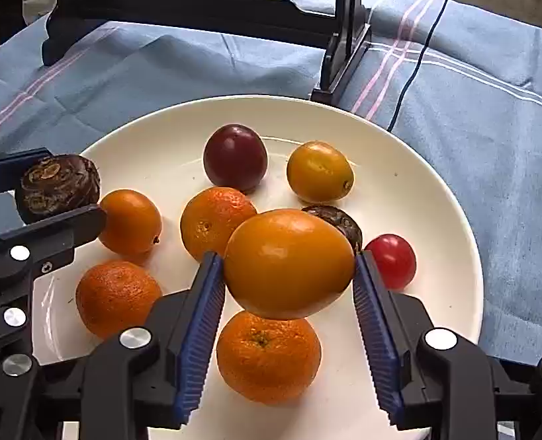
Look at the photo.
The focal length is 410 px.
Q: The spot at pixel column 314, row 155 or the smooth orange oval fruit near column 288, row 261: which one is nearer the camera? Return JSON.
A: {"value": "smooth orange oval fruit near column 288, row 261"}
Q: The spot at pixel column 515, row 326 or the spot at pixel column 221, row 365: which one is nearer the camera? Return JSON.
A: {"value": "spot at pixel column 221, row 365"}
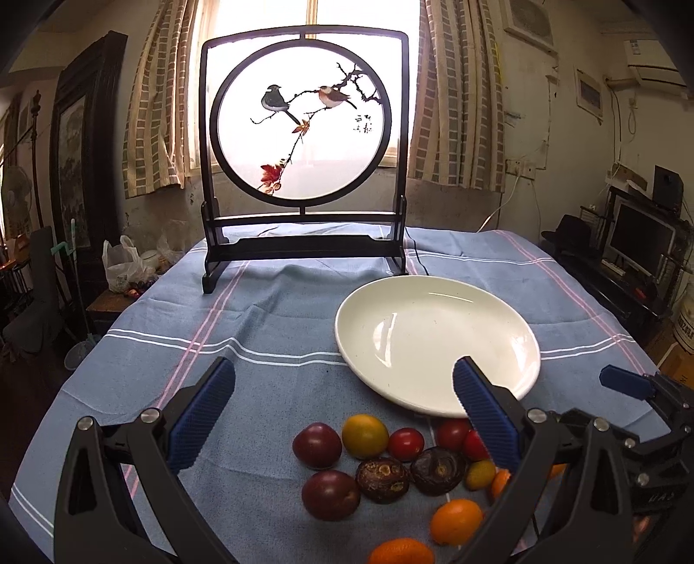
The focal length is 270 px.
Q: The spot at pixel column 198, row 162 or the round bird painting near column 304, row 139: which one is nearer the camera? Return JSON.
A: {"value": "round bird painting near column 304, row 139"}
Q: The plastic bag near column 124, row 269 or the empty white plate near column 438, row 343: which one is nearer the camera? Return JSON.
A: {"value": "empty white plate"}
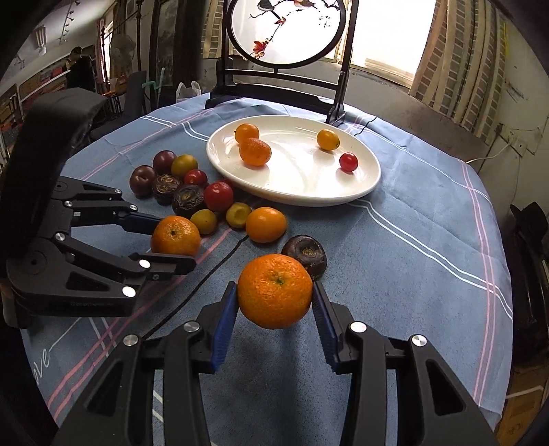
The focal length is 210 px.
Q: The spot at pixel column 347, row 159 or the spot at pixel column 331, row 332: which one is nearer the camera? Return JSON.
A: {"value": "spot at pixel column 331, row 332"}
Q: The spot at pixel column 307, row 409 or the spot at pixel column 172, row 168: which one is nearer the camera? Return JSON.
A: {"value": "spot at pixel column 307, row 409"}
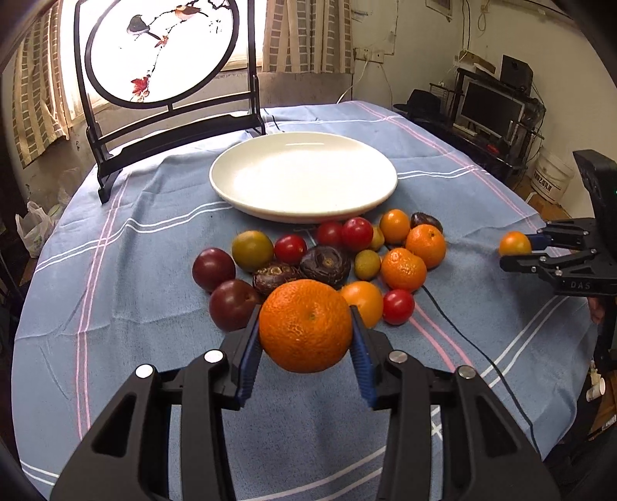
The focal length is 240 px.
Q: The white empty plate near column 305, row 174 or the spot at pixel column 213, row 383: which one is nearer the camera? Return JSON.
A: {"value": "spot at pixel column 213, row 383"}
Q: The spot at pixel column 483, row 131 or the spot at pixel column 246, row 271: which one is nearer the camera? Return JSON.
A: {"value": "spot at pixel column 246, row 271"}
